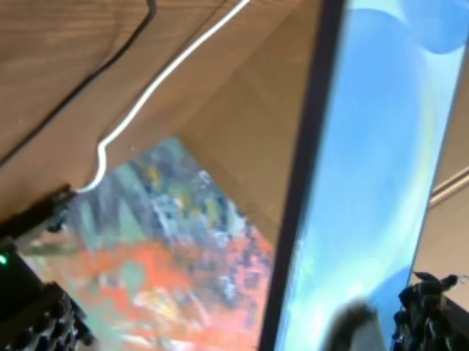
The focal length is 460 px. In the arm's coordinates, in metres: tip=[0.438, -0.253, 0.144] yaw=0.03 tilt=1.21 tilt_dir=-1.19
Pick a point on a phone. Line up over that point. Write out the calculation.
Phone: pixel (397, 14)
Spot straight below the gripper: above the picture
Offset right in the picture ≈ 0.082 m
Offset up in the picture ≈ -0.023 m
Picture right, in the arm's axes = (cos(yaw), sin(yaw)) = (cos(0.03), sin(0.03)) = (1.000, 0.030)
Picture up, in the arm's axes = (-sin(yaw), cos(yaw)) = (-0.030, 1.000)
Move = offset right × picture right + offset up × picture up = 0.082 × (1.000, 0.030) + (-0.023) × (-0.030, 1.000) = (0.083, -0.021) m
Target = tip + move = (0.438, -0.253) + (0.083, -0.021) = (0.521, -0.274) m
Distance to move = √(0.083² + (-0.021)²) = 0.086 m
Lined up already (within 0.02 m)? 0.086 ≥ 0.02, so no
